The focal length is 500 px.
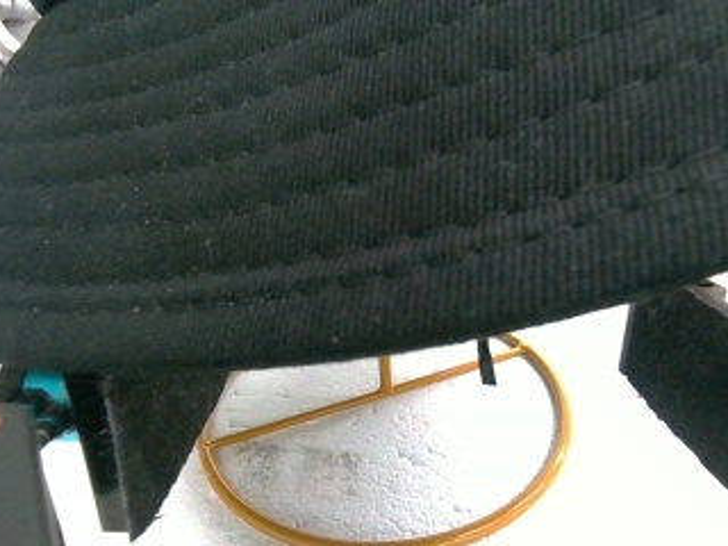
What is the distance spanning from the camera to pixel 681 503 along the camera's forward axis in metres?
0.161

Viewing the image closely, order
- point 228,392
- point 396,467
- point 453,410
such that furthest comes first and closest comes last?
point 228,392
point 453,410
point 396,467

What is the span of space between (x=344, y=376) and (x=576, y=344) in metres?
0.119

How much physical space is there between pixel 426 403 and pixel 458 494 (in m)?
0.049

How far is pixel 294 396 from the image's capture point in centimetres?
22.5

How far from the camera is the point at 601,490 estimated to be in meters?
0.168

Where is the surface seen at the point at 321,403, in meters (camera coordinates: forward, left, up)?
(0.220, 0.019, -0.058)

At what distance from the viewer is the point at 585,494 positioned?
0.167m

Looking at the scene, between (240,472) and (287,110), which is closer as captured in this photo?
(287,110)

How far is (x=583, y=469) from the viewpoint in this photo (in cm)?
17.7

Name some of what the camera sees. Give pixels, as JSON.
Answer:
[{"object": "gold wire stand", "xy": [392, 453]}]

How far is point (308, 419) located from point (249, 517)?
5.1cm

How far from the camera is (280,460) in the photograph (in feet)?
0.626

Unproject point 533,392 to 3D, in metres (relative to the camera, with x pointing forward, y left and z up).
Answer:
(0.217, -0.075, -0.053)

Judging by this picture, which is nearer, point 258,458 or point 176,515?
point 176,515

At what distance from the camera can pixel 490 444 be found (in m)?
0.191

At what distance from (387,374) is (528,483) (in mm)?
73

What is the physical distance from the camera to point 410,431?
0.201 m
